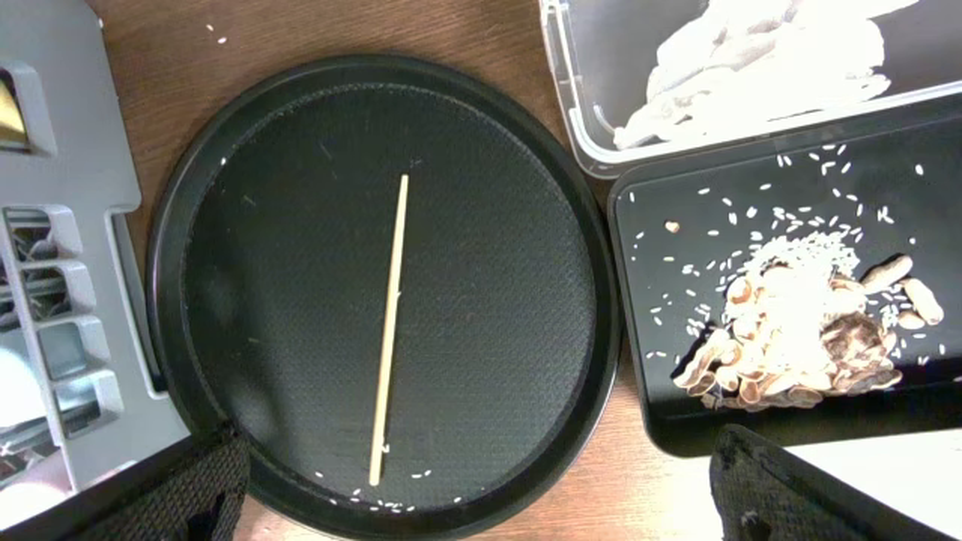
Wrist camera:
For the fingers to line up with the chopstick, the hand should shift 56 millimeters to the left.
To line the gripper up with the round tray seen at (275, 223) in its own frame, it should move 158 millimeters to the left and 53 millimeters down.
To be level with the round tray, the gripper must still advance 285 millimeters.
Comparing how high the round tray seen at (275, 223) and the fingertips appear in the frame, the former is higher.
